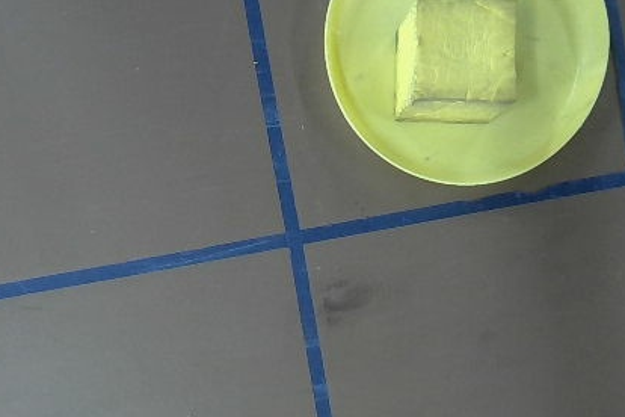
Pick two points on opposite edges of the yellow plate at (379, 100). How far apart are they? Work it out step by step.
Physical size ≈ 18.4 cm
Edges: (326, 67), (607, 67)
Size in the image = 607 - 326 = 281 px
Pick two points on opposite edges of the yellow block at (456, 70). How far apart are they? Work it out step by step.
Physical size ≈ 7.5 cm
Edges: (455, 123), (458, 1)
Size in the image = √((458 - 455)² + (123 - 1)²) = 122 px
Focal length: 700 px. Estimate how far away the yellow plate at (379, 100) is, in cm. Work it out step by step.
Distance from the camera = focal length × physical size / size in the image = 700 × 18.4 / 281 = 45.8 cm
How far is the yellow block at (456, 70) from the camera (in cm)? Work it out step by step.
Distance from the camera = focal length × physical size / size in the image = 700 × 7.5 / 122 = 43.0 cm
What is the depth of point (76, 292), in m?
0.479
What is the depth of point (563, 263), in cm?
47.9
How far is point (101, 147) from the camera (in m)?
0.474
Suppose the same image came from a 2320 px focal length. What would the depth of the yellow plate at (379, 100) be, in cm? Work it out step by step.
Distance from the camera = focal length × physical size / size in the image = 2320 × 18.4 / 281 = 151.9 cm
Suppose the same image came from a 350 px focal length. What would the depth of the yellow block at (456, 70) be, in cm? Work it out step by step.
Distance from the camera = focal length × physical size / size in the image = 350 × 7.5 / 122 = 21.5 cm
